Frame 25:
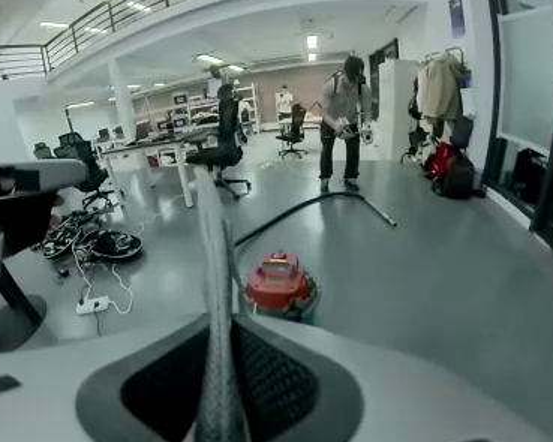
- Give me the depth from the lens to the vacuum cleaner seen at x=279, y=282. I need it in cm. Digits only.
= 78
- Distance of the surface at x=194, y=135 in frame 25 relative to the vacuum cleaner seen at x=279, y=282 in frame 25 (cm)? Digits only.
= 191
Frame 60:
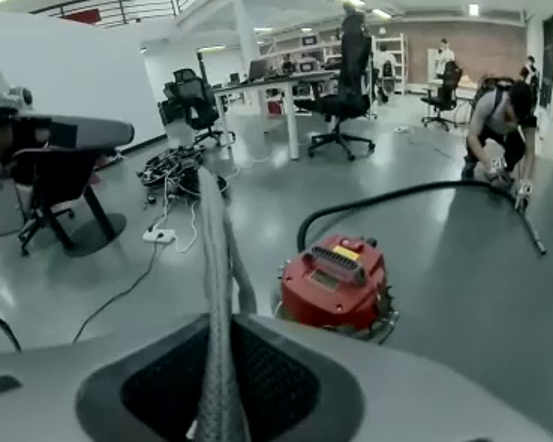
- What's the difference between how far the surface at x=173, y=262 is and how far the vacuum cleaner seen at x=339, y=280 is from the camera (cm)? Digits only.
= 67
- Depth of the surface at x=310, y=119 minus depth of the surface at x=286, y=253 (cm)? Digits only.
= 237
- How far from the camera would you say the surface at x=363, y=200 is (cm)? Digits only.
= 141
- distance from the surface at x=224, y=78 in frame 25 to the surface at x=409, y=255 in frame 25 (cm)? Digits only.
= 357
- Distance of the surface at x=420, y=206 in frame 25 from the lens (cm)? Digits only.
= 213
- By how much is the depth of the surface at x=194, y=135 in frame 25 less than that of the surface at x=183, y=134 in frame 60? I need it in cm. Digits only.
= 187
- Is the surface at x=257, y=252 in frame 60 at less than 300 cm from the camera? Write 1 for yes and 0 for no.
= 1
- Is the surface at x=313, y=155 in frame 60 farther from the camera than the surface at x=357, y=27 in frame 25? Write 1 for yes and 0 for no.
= 0
